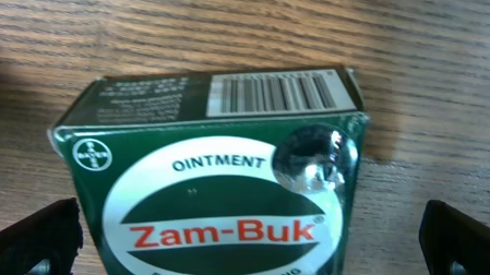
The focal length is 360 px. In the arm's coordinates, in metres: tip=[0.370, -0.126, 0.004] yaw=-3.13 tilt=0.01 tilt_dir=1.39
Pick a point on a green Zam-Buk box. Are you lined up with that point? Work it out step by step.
Green Zam-Buk box: at (212, 156)
Where the gripper would land: (249, 217)
Offset right in the image: about -0.008 m
Offset up in the image: about 0.028 m
Image right, in the arm's axes = (cos(yaw), sin(yaw)) = (cos(-3.13), sin(-3.13)) = (-1.000, -0.012)
Image up, in the arm's axes = (-sin(yaw), cos(yaw)) = (0.012, -1.000)
Move = offset right * image right + offset up * image up = -0.008 * (-1.000, -0.012) + 0.028 * (0.012, -1.000) = (0.008, -0.028) m
Target = tip + move = (0.370, -0.126) + (0.008, -0.028) = (0.378, -0.154) m
Distance to move = sqrt(0.008^2 + (-0.028)^2) = 0.029 m
Lined up (within 0.02 m)? 0.029 >= 0.02, so no
